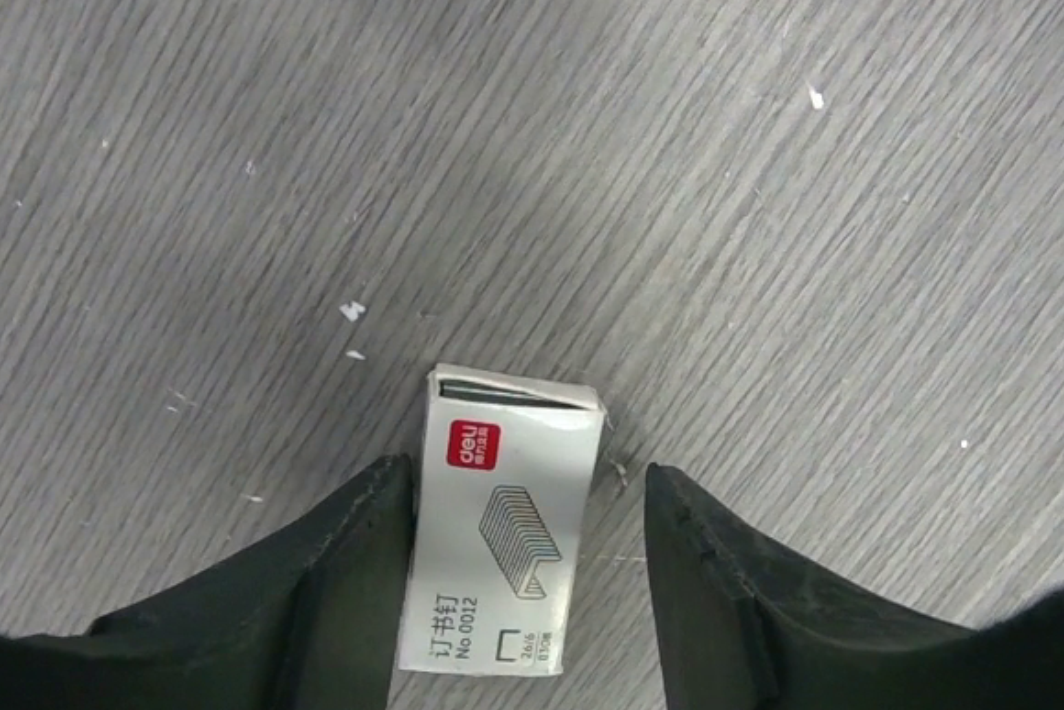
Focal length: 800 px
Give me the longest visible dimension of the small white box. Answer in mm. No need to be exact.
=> Approx. 56 mm.
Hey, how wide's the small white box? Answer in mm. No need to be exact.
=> Approx. 29 mm.
